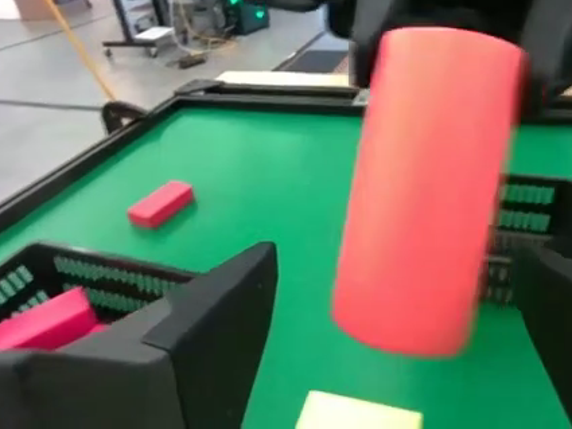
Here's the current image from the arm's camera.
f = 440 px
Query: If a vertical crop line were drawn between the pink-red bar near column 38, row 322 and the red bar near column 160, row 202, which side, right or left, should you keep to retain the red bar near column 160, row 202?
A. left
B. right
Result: B
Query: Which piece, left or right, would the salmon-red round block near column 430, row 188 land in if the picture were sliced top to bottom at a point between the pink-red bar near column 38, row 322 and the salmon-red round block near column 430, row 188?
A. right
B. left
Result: A
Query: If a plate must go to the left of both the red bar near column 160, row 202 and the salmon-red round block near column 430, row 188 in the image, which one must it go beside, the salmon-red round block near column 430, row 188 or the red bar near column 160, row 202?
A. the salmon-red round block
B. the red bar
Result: B
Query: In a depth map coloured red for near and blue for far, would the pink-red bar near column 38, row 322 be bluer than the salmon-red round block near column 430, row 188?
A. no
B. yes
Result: B
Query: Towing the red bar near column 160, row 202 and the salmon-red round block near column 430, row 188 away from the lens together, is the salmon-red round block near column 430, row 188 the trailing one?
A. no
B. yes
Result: B
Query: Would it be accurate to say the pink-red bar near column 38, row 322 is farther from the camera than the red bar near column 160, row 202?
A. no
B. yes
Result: A
